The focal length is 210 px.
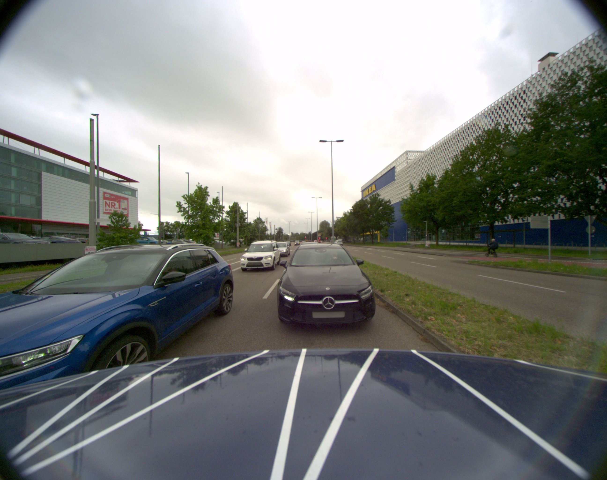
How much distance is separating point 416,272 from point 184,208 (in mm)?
31388

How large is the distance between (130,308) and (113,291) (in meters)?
1.69

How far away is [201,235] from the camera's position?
34.0 metres

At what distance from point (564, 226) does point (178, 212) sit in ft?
186

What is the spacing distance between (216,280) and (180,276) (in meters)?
0.82

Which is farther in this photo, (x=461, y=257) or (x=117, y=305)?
(x=461, y=257)

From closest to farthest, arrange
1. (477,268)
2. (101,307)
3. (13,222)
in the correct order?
(101,307), (477,268), (13,222)

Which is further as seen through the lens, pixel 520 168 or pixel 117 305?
pixel 520 168

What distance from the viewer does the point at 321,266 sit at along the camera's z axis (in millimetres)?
6504

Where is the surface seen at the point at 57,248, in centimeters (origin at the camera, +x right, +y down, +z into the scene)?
(-1988, 47, 1715)

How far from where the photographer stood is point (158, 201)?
2130 cm

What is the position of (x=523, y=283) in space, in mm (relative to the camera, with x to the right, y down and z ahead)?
(8279, 1559, 8060)

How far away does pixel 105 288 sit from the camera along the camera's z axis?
352 centimetres

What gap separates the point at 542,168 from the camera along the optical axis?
19.0m

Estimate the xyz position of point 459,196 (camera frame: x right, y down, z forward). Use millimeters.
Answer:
(22274, -6670, 30770)

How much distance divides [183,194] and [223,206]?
18.8 ft

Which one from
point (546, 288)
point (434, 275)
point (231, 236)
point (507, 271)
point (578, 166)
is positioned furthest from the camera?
point (231, 236)

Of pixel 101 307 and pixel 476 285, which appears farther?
pixel 476 285

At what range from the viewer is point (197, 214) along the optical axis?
32.3 meters

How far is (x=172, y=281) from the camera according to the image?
11.6 ft

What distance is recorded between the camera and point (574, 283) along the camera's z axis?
8.33 metres

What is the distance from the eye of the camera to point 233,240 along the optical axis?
167 ft

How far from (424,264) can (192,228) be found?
101 ft
